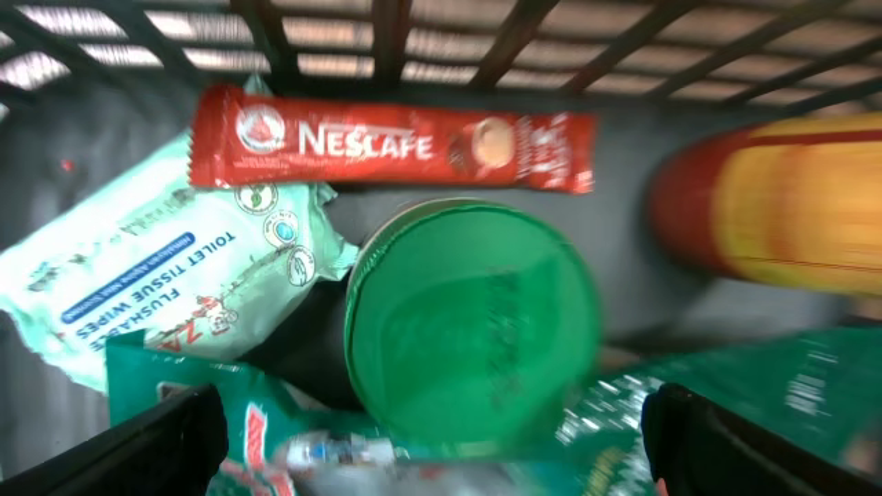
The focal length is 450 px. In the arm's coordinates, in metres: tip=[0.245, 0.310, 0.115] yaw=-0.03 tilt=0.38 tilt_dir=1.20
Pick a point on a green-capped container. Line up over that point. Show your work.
Green-capped container: pixel (473, 312)
Where the gripper would land: (429, 377)
Gap right in the picture ≈ 0.011 m
Gap up in the picture ≈ 0.016 m
Picture right, in the arm's axes = (cos(yaw), sin(yaw)) = (cos(-0.03), sin(-0.03)) = (1.000, -0.030)
Picture up, in the arm's axes = (-sin(yaw), cos(yaw)) = (0.030, 1.000)
Move = gap right × picture right + gap up × picture up = 0.011 × (1.000, -0.030) + 0.016 × (0.030, 1.000) = (0.011, 0.016) m
New position = tip + move = (0.245, 0.310) + (0.011, 0.016) = (0.256, 0.326) m
Distance to move = √(0.011² + 0.016²) = 0.019 m
Lined up already (within 0.02 m)? 0.019 < 0.02, so yes
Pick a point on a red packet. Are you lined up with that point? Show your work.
Red packet: pixel (268, 139)
Where the gripper would land: (429, 377)
Gap right in the picture ≈ -0.048 m
Gap up in the picture ≈ 0.063 m
Picture right, in the arm's axes = (cos(yaw), sin(yaw)) = (cos(-0.03), sin(-0.03)) = (1.000, -0.030)
Picture up, in the arm's axes = (-sin(yaw), cos(yaw)) = (0.030, 1.000)
Move = gap right × picture right + gap up × picture up = -0.048 × (1.000, -0.030) + 0.063 × (0.030, 1.000) = (-0.046, 0.064) m
New position = tip + move = (0.245, 0.310) + (-0.046, 0.064) = (0.199, 0.374) m
Distance to move = √((-0.046)² + 0.064²) = 0.079 m
Lined up (within 0.02 m)? 0.079 ≥ 0.02, so no
